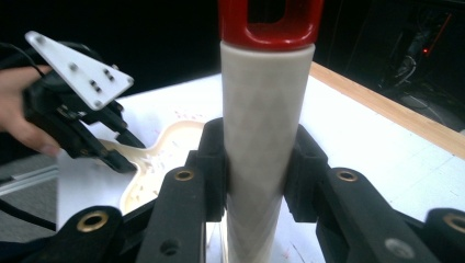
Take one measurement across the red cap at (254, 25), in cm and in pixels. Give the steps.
True size ≈ 2.5 cm
Opposite edges: (219, 25), (318, 25)
Size in pixels = 318 − 219 = 99 px
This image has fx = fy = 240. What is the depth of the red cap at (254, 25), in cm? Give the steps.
Distance from the camera = focal length × true size / size in pixels = 240 × 2.5 / 99 = 6.1 cm
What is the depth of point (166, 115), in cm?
40.9
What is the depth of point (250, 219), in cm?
9.3
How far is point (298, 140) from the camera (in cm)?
8.6
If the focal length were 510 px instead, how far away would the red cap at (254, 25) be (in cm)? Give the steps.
Distance from the camera = focal length × true size / size in pixels = 510 × 2.5 / 99 = 12.9 cm
